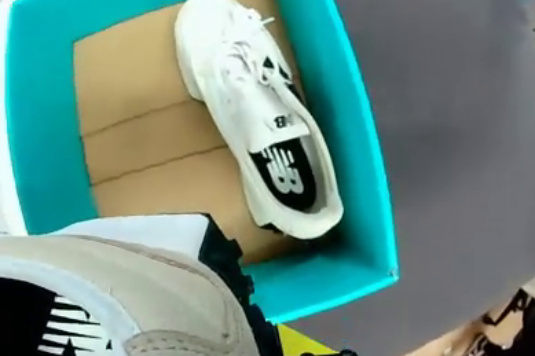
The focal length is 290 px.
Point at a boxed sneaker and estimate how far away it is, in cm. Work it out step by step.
Position in the image: (255, 112)
Edges: (222, 134), (298, 98)
Size in pixels = sqrt((298 - 222)^2 + (134 - 98)^2) = 84 px
True size: about 7.2 cm
Distance from the camera = focal length * true size / size in pixels = 290 * 7.2 / 84 = 24.9 cm
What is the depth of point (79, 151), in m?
0.306
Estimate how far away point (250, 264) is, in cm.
35.1
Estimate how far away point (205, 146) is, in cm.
32.7
